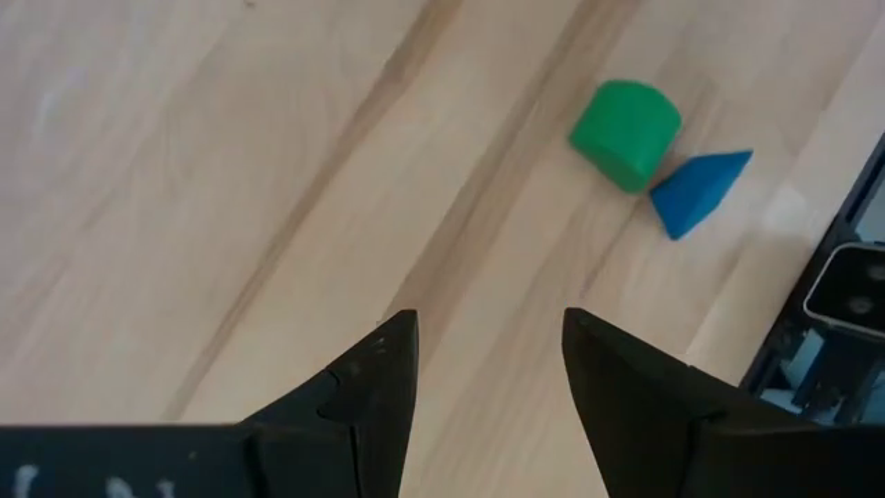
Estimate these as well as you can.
distance between the green block at pixel column 625, row 132 and the blue wedge at pixel column 699, row 192 = 4 cm
measured depth of the green block at pixel column 625, row 132 = 17 cm
